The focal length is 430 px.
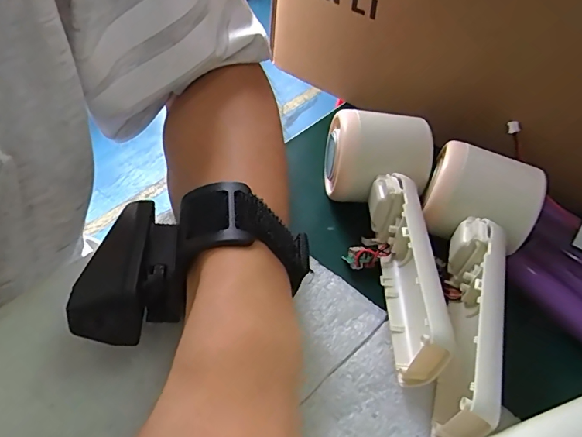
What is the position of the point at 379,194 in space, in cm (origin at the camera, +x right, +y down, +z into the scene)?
(4.8, -1.3, 23.7)

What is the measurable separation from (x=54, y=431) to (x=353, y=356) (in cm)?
13.2

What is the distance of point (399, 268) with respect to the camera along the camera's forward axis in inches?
9.29

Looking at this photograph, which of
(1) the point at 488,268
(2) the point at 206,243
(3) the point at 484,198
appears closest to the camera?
(2) the point at 206,243

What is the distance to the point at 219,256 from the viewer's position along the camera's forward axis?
166 mm

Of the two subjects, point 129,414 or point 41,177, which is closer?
point 129,414

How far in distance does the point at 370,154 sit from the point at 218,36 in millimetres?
107

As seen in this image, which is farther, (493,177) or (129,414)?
(493,177)

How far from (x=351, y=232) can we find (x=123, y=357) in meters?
0.144

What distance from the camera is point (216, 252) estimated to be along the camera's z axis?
0.167 m

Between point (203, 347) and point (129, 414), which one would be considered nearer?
point (203, 347)

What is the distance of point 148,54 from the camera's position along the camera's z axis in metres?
0.223

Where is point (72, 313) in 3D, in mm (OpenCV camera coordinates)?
(-87, 38, 171)

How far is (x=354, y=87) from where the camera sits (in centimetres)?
34.8

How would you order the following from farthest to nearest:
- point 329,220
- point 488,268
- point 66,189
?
point 329,220 > point 66,189 > point 488,268

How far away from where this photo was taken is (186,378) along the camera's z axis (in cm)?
13.3

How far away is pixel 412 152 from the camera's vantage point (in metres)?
0.248

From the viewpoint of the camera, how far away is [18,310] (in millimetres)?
209

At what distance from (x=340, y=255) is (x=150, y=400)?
129 millimetres

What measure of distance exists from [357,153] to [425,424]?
0.465ft

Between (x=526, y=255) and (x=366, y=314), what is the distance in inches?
4.04

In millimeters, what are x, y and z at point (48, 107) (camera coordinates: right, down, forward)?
(-111, -51, 196)

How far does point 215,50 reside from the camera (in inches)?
9.18
